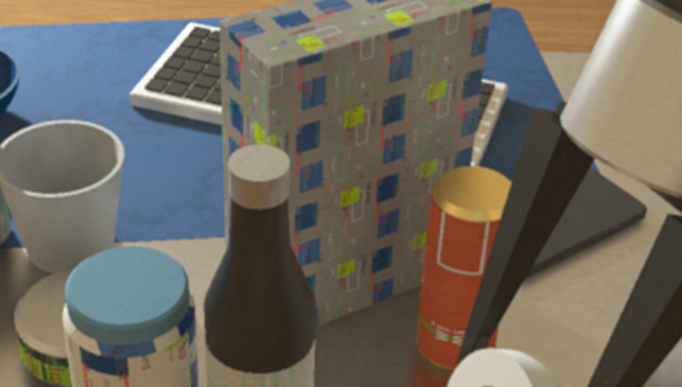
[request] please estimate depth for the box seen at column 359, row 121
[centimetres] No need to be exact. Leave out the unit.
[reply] 74
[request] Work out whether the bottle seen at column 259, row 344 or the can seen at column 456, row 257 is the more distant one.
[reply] can
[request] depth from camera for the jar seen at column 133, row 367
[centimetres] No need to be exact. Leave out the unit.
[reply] 64
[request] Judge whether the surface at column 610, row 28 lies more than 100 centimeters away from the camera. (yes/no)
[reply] no
